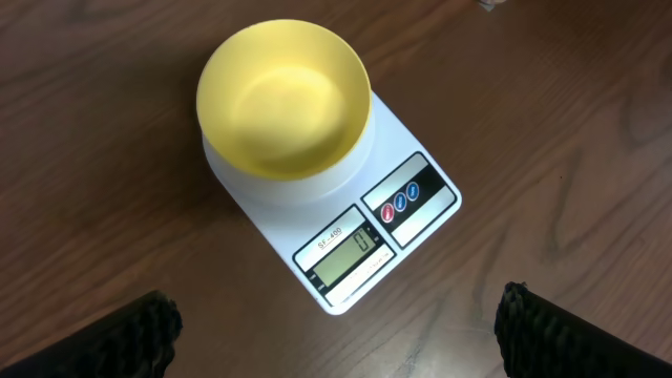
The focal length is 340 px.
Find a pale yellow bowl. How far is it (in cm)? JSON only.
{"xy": [284, 100], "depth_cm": 27.6}
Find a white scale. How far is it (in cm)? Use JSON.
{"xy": [408, 200], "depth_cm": 28.9}
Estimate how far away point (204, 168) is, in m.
0.303
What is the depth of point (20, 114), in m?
0.305
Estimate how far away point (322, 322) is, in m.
0.281
